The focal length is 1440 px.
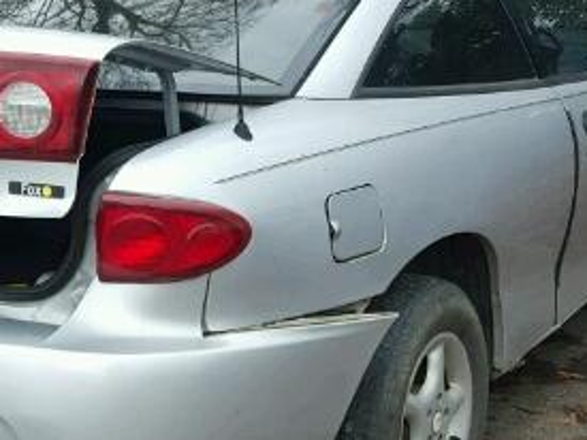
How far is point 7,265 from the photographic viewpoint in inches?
132

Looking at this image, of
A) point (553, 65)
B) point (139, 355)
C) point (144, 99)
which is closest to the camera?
point (139, 355)

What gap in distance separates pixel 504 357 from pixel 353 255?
0.98 m

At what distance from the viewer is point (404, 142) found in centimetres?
347

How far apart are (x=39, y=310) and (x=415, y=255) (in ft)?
3.07

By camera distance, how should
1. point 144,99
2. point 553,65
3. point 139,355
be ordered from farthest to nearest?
1. point 553,65
2. point 144,99
3. point 139,355

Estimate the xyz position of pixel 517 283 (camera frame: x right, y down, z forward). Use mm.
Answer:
(624, 176, 4038)

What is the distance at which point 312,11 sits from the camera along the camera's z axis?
12.2ft

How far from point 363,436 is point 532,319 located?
106 cm

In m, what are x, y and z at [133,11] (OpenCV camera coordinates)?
(-0.44, -0.57, 3.96)

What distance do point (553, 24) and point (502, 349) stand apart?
3.75 feet

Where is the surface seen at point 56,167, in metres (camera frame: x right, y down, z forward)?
(-0.47, -0.10, 2.86)

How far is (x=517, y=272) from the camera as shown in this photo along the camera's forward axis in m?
4.03

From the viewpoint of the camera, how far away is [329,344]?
3.13 m

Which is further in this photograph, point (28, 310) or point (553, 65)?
point (553, 65)

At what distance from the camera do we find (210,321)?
2.92 metres

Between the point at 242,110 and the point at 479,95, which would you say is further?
the point at 479,95

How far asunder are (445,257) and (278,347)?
93 centimetres

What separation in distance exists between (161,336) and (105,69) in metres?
0.92

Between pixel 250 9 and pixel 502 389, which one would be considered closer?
pixel 250 9

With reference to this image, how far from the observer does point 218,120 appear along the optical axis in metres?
3.34

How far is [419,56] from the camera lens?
380 cm

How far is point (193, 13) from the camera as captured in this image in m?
3.85
